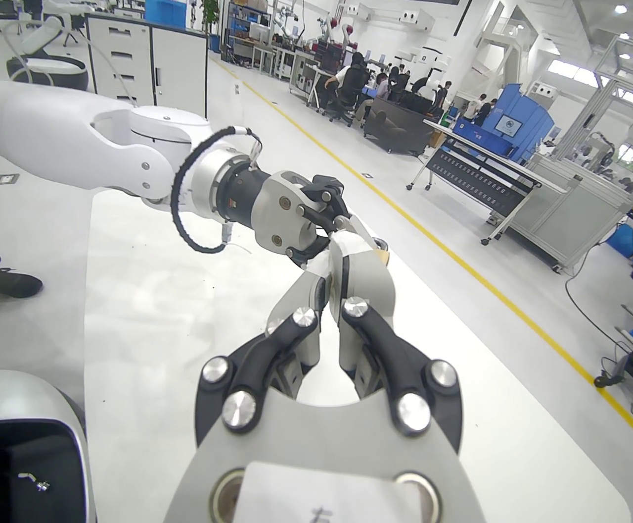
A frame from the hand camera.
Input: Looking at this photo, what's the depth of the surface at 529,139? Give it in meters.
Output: 4.469 meters or so.
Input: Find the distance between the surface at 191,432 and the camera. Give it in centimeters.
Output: That's 25.5 centimeters.
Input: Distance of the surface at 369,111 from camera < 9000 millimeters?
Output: Yes
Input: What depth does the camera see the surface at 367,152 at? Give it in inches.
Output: About 147.0 inches.
